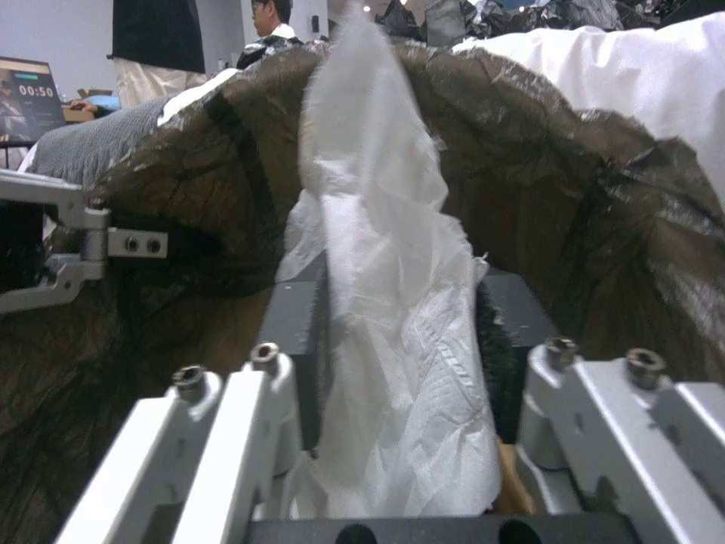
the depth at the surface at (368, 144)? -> 0.12 m
